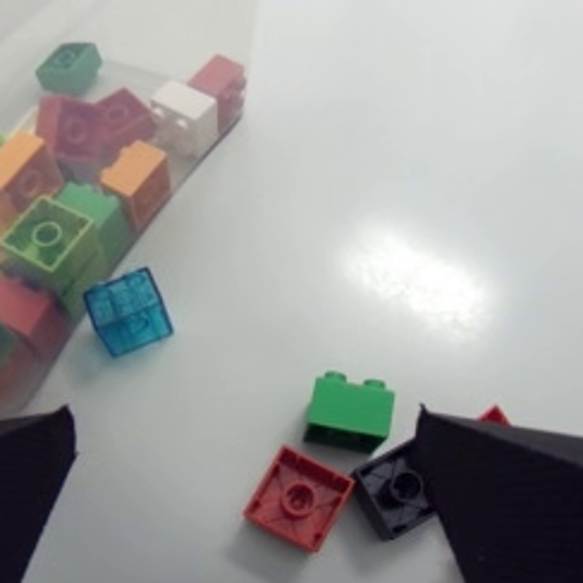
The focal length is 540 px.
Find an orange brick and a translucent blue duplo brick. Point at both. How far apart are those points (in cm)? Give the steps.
Orange brick: at (134, 178), depth ≈ 24.3 cm
Translucent blue duplo brick: at (130, 316), depth ≈ 22.9 cm
Gap in the image plane ≈ 6.3 cm
Depth gap = 24.3 − 22.9 = 1.4 cm
Distance = √(gap in the image plane² + depth gap²) = √(6.3² + 1.4²) = 6.5 cm
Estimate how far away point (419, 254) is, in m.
0.27
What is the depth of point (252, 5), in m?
0.25
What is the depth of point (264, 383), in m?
0.24
